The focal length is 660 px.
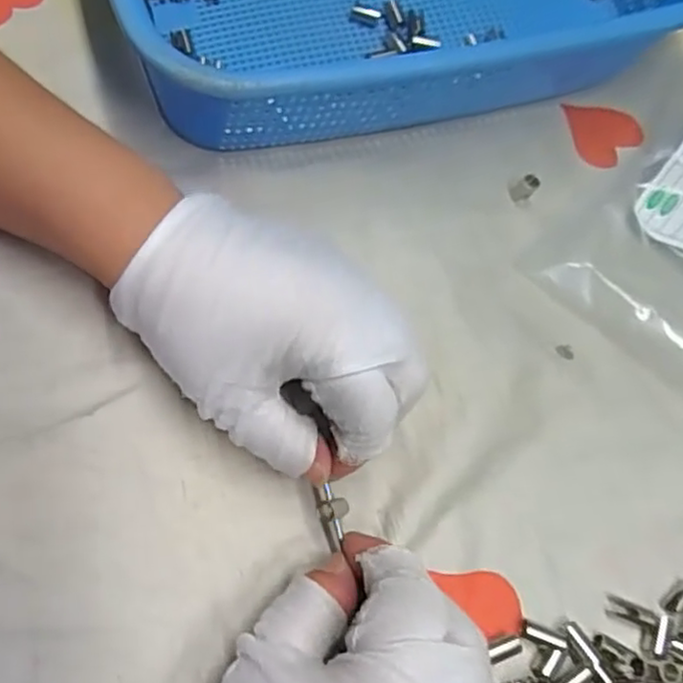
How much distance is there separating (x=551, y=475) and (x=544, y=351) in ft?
0.18

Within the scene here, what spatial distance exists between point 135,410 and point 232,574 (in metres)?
0.07

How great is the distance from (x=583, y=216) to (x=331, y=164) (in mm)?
121

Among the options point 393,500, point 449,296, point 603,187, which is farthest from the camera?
point 603,187

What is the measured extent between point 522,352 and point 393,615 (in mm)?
143

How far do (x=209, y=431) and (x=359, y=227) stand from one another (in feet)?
0.39

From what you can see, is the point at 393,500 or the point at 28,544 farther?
the point at 393,500

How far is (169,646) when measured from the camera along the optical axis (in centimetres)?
23.9

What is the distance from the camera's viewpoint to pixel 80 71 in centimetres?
31.1

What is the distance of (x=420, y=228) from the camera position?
1.065 ft

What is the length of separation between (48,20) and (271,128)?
0.459 feet

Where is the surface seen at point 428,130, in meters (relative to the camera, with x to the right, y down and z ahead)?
(0.038, -0.106, 0.345)

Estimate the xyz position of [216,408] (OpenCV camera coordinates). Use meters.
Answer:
(-0.048, 0.025, 0.238)

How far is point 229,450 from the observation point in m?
0.27

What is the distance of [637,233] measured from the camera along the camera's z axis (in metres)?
0.35

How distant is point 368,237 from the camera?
12.46 inches

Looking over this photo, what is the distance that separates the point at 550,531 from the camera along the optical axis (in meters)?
0.30

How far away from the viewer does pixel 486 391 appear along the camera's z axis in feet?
0.98

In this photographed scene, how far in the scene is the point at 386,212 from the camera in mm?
323

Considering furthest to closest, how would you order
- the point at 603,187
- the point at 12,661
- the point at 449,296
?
1. the point at 603,187
2. the point at 449,296
3. the point at 12,661

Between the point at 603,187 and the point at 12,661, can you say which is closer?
the point at 12,661

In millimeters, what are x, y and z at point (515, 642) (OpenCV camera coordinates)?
(60, 113, 275)

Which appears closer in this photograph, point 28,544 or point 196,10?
point 28,544
